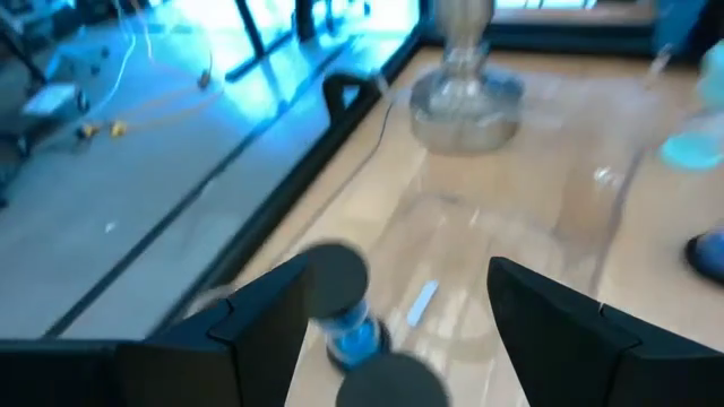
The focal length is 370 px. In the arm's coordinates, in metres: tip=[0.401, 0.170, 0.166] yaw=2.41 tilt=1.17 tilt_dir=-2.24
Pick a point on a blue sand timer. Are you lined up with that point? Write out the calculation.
Blue sand timer: at (328, 286)
Going straight down, the gripper lands at: (413, 363)
Error right in the image ~ -0.038 m
Error up in the image ~ 0.041 m
Image right, in the arm's axes = (cos(yaw), sin(yaw)) = (cos(2.41), sin(2.41)) = (-0.744, 0.668)
Image up, in the arm's axes = (-sin(yaw), cos(yaw)) = (-0.668, -0.744)
Move = error right * image right + error up * image up = -0.038 * (-0.744, 0.668) + 0.041 * (-0.668, -0.744) = (0.001, -0.056) m
Goal = tip + move = (0.401, 0.170) + (0.001, -0.056) = (0.402, 0.114) m
Distance to move = sqrt(0.001**2 + (-0.056)**2) = 0.056 m
Lined up (within 0.02 m)? 0.056 >= 0.02, so no
